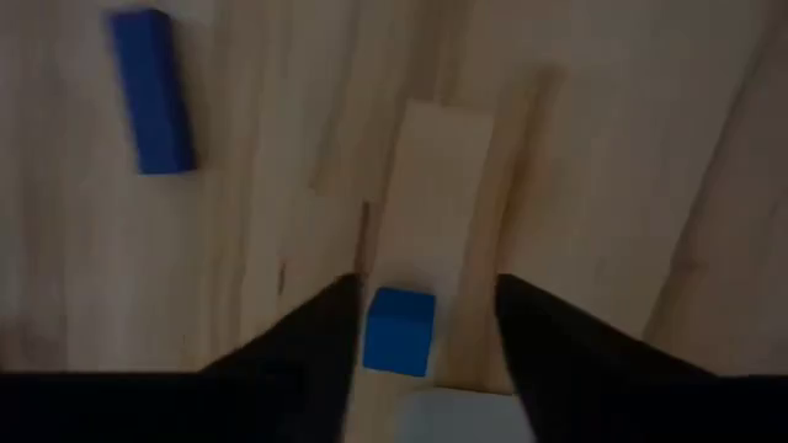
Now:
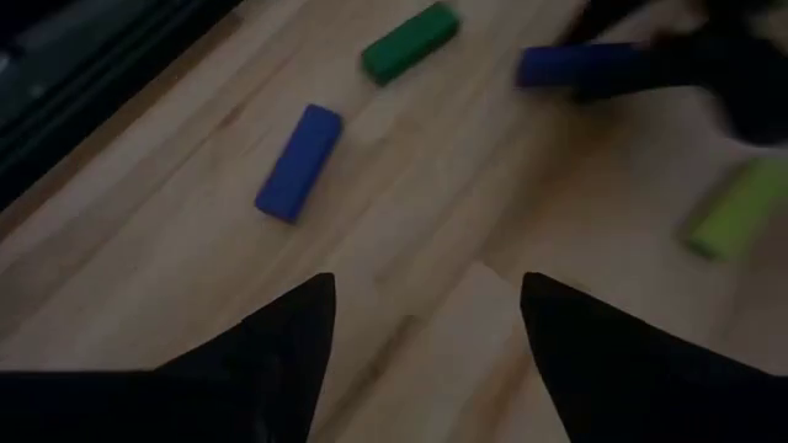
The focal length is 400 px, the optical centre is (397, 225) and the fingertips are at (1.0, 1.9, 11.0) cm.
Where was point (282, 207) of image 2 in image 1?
[168, 161]
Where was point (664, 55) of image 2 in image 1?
out of view
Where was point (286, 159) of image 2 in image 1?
[137, 102]
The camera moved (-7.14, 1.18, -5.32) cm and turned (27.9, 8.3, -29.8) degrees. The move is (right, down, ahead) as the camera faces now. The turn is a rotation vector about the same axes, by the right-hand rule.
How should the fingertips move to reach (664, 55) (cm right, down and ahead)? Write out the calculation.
Match in image 1: out of view, so can't triangulate
Estimated depth ≈ 22.2 cm
Right of the camera ≈ 15.0 cm
Down from the camera ≈ -9.6 cm
From the fingertips = (right, down, depth) - fingertips = (15.0, -9.6, 22.2) - (1.0, 1.9, 11.0) = (14.0, -11.5, 11.2) cm
Would the fingertips close on that exact spot? no
